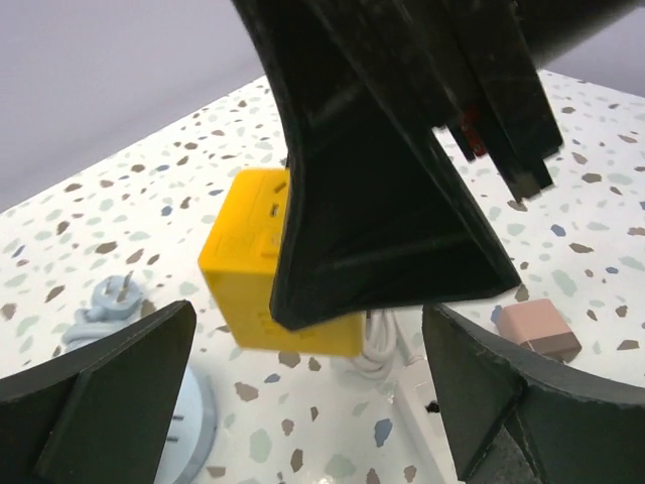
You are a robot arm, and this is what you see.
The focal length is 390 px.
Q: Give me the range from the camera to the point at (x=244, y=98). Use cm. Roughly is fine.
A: 58 cm
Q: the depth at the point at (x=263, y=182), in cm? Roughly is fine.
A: 17 cm
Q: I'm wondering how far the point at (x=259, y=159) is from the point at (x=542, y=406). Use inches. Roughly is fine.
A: 18 in
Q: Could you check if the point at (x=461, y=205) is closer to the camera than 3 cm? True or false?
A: False
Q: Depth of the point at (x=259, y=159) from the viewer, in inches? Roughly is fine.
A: 19 in
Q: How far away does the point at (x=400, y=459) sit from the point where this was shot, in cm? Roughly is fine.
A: 26 cm
